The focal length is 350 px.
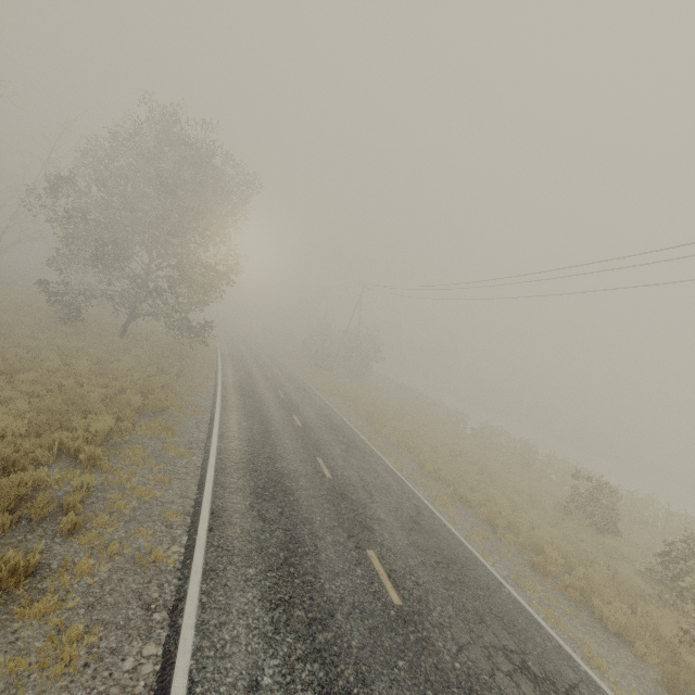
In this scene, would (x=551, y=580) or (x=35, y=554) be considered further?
(x=551, y=580)

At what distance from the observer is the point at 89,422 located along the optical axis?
9602 millimetres

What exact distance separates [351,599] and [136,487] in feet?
17.5

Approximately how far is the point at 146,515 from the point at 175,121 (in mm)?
19575

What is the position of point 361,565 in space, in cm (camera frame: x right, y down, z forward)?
(28, 455, 726)

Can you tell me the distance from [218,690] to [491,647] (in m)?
4.71

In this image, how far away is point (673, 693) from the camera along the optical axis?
22.1 feet

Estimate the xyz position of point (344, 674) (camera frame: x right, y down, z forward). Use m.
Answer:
(-0.04, 4.52, 4.80)

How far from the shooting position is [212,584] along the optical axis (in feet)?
18.7

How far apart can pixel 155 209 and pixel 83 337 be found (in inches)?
327

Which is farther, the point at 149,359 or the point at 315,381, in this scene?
the point at 315,381

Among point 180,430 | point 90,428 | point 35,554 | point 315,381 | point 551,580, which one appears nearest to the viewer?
point 35,554

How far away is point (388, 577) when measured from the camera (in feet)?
23.5

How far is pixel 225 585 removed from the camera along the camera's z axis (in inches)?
226

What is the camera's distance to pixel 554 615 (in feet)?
26.9

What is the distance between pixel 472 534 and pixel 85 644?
33.4ft

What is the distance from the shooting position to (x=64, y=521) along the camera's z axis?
599 cm

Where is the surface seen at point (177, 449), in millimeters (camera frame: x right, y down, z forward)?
(-4936, 2949, 10094)

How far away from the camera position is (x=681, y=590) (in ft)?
33.6

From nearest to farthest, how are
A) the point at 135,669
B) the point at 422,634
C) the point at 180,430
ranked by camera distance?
the point at 135,669 → the point at 422,634 → the point at 180,430

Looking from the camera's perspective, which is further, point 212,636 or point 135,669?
point 212,636
